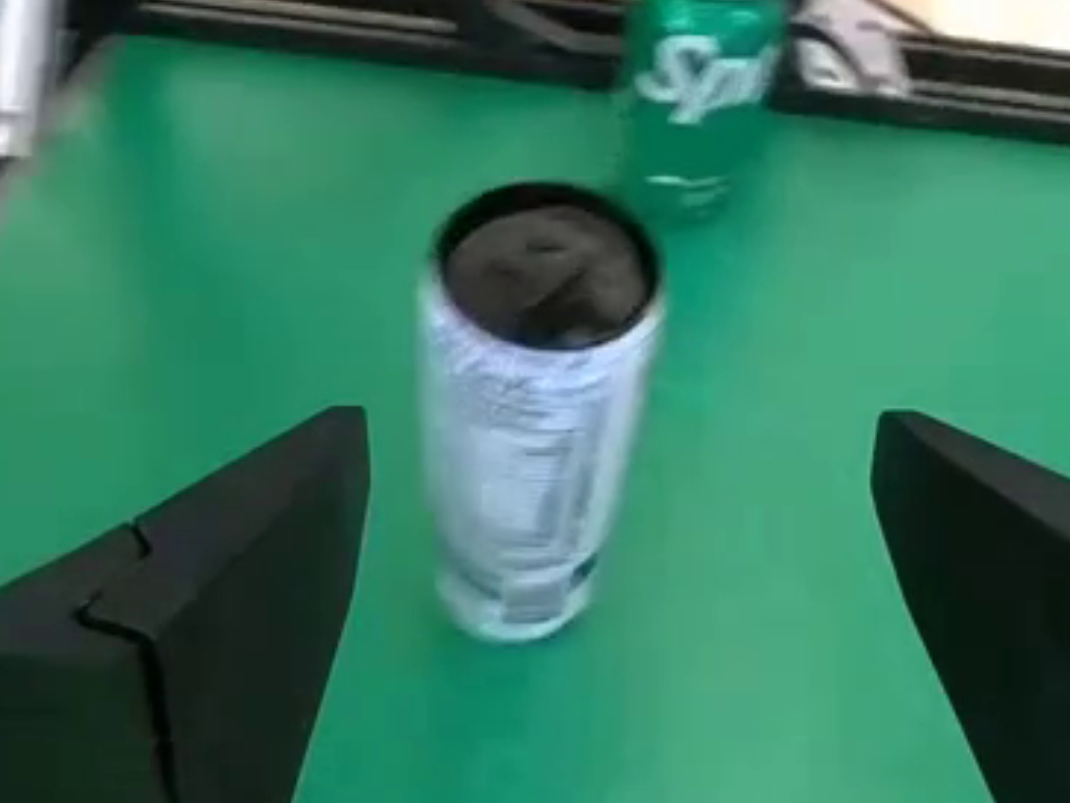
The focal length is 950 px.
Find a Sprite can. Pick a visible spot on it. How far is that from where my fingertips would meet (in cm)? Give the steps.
Where the fingertips would meet: pixel (630, 446), depth ≈ 10.9 cm
Sprite can: pixel (698, 63), depth ≈ 38.4 cm
Forward = object depth − fingertip depth = 38.4 − 10.9 = 27.5 cm
Right of the fingertips ≈ 5.4 cm
Down from the fingertips ≈ -10.7 cm
Distance = √(forward² + right² + down²) = √(27.5² + 5.4² + (-10.7)²) = 30.0 cm
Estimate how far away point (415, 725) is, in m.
0.296
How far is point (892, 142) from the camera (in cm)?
51.5
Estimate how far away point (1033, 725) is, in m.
0.078
